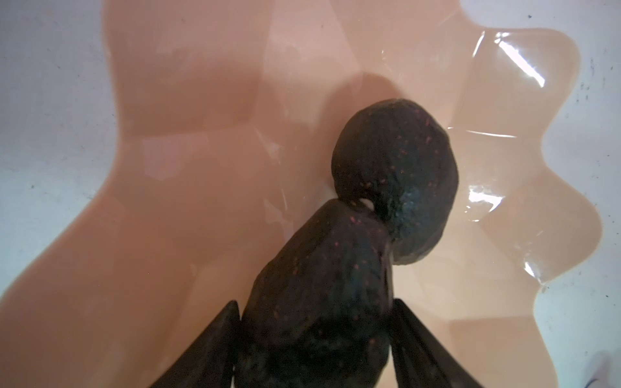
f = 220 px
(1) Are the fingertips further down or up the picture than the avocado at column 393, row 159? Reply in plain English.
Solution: In the picture, the fingertips appear further down.
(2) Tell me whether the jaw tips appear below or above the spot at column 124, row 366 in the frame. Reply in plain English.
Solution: The jaw tips appear above the spot at column 124, row 366 in the frame.
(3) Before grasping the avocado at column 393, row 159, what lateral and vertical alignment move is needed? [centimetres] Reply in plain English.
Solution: The lateral and vertical move bringing the gripper in line with the avocado at column 393, row 159 is 3.8 cm right and 5.6 cm up.
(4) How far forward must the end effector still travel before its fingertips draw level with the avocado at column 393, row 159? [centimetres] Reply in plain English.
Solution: In the gripper's forward direction, the gap from the tips to the avocado at column 393, row 159 measures 3.2 cm.
